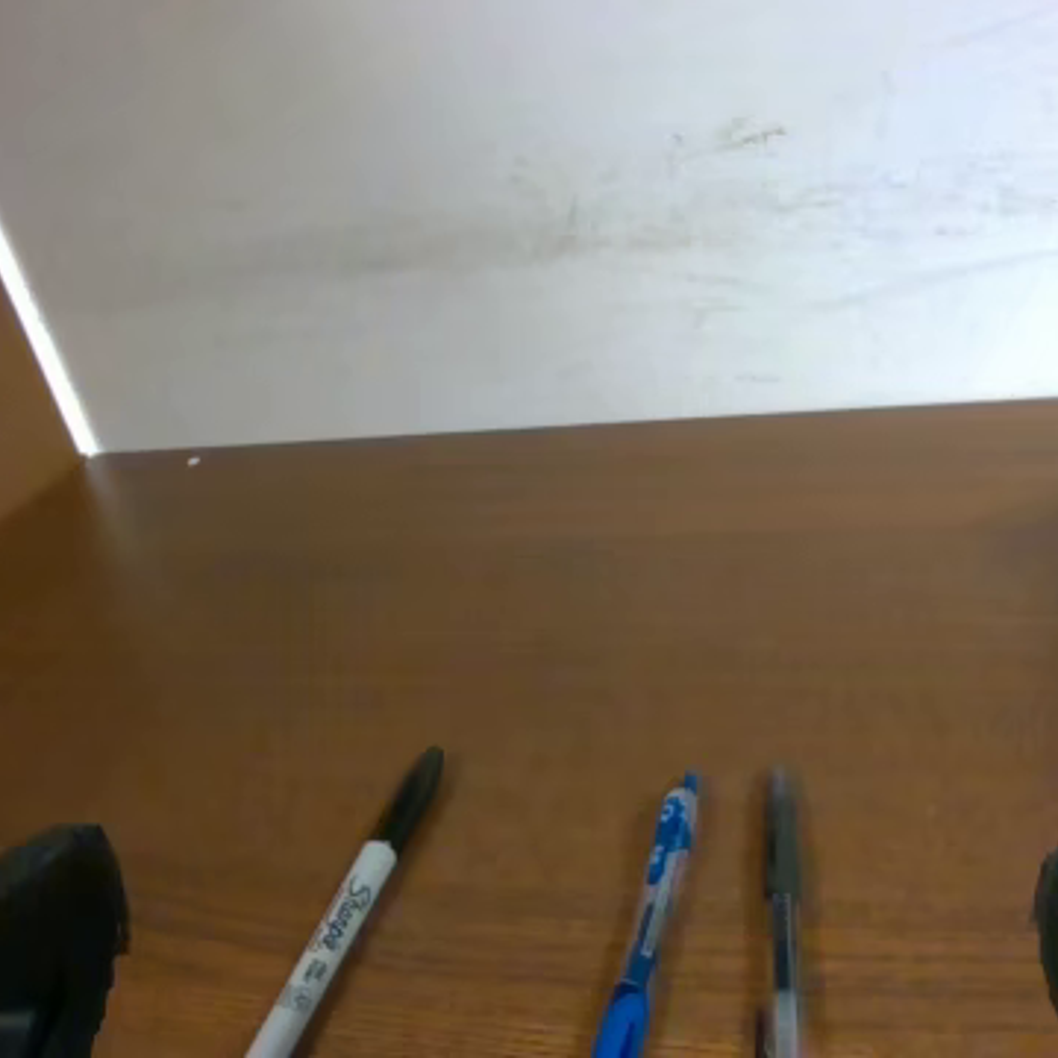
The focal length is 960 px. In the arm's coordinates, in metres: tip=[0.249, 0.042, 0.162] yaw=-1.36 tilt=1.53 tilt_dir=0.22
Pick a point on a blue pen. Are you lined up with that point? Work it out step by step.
Blue pen: at (627, 1000)
Going straight down, the gripper lands: below the picture
Offset right in the picture ≈ -0.011 m
Offset up in the picture ≈ 0.100 m
Picture right, in the arm's axes = (cos(yaw), sin(yaw)) = (cos(-1.36), sin(-1.36)) = (0.209, -0.978)
Picture up, in the arm's axes = (-sin(yaw), cos(yaw)) = (0.978, 0.209)
Move = offset right × picture right + offset up × picture up = -0.011 × (0.209, -0.978) + 0.100 × (0.978, 0.209) = (0.096, 0.032) m
New position = tip + move = (0.249, 0.042) + (0.096, 0.032) = (0.345, 0.074) m
Distance to move = √(0.096² + 0.032²) = 0.101 m
Lined up (within 0.02 m)? 0.101 ≥ 0.02, so no
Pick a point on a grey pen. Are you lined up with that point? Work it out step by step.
Grey pen: at (783, 797)
Going straight down, the gripper lands: below the picture
Offset right in the picture ≈ 0.042 m
Offset up in the picture ≈ 0.169 m
Picture right, in the arm's axes = (cos(yaw), sin(yaw)) = (cos(-1.36), sin(-1.36)) = (0.209, -0.978)
Picture up, in the arm's axes = (-sin(yaw), cos(yaw)) = (0.978, 0.209)
Move = offset right × picture right + offset up × picture up = 0.042 × (0.209, -0.978) + 0.169 × (0.978, 0.209) = (0.174, -0.006) m
New position = tip + move = (0.249, 0.042) + (0.174, -0.006) = (0.423, 0.036) m
Distance to move = √(0.174² + (-0.006)²) = 0.174 m
Lined up (within 0.02 m)? 0.174 ≥ 0.02, so no
